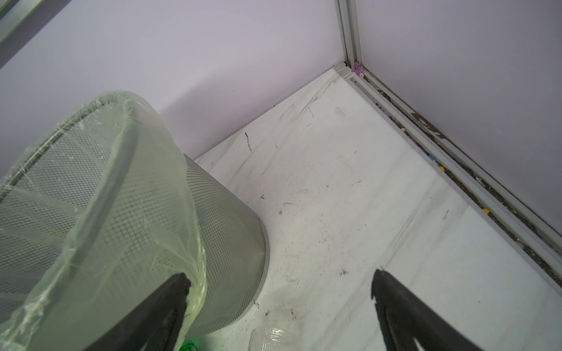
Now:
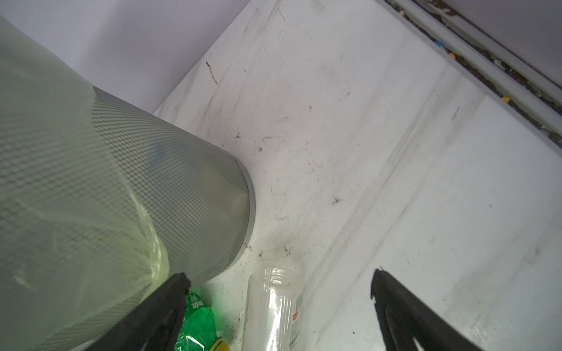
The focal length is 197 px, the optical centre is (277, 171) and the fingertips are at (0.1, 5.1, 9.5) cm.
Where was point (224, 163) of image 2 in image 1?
[250, 219]
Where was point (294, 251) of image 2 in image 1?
[300, 316]
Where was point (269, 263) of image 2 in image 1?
[274, 324]
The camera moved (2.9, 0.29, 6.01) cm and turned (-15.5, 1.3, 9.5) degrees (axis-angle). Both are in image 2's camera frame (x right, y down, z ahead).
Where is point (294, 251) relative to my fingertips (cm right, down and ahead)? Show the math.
Same point in image 1: (300, 316)
Lens distortion: small, but non-square pixels can throw off triangulation
Depth ≈ 27.9 cm
Right of the camera ≈ 2.5 cm
Down from the camera ≈ 10.6 cm
From the fingertips = (right, down, depth) − fingertips = (2.5, 10.6, 27.9) − (0.1, 5.1, 9.5) = (2.4, 5.5, 18.4) cm
If I closed now, would that point be between the fingertips? no
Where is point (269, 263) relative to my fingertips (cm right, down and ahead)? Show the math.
Same point in image 1: (274, 324)
Lens distortion: small, but non-square pixels can throw off triangulation
Depth ≈ 29.3 cm
Right of the camera ≈ -1.2 cm
Down from the camera ≈ 12.8 cm
From the fingertips = (right, down, depth) − fingertips = (-1.2, 12.8, 29.3) − (0.1, 5.1, 9.5) = (-1.3, 7.7, 19.8) cm
If I closed now, would that point be between the fingertips? no
